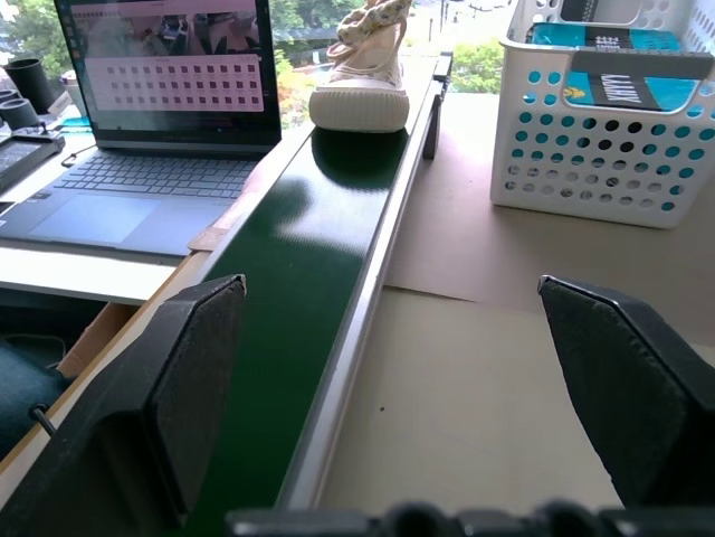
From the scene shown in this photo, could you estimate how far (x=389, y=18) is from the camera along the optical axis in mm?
339

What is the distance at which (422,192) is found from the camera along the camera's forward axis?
37.3 cm

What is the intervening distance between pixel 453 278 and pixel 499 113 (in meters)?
0.121

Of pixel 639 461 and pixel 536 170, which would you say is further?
pixel 536 170

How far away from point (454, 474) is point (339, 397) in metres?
0.064

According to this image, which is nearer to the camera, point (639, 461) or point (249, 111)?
point (639, 461)

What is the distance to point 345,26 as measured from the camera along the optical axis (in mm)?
351

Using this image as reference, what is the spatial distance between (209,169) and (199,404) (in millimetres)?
543

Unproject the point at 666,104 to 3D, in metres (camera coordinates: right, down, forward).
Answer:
(0.203, -0.111, 0.288)

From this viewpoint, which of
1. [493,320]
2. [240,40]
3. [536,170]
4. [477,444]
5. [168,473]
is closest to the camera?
[168,473]

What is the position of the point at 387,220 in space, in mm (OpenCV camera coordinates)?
(15, -28, 248)

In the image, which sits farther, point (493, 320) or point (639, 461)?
point (493, 320)

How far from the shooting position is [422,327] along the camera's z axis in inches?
9.67

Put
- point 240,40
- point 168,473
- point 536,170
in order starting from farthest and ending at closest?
point 240,40, point 536,170, point 168,473

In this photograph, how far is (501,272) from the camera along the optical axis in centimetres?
27.7

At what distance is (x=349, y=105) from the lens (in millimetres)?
334

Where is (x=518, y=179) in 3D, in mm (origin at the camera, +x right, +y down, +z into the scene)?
(117, -67, 322)

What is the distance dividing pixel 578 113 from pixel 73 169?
625mm

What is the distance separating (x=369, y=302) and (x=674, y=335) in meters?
0.138

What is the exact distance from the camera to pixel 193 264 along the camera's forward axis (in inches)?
11.37

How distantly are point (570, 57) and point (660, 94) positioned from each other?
0.098 metres

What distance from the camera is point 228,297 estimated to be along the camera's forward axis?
0.091 metres

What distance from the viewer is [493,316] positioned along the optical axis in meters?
0.248
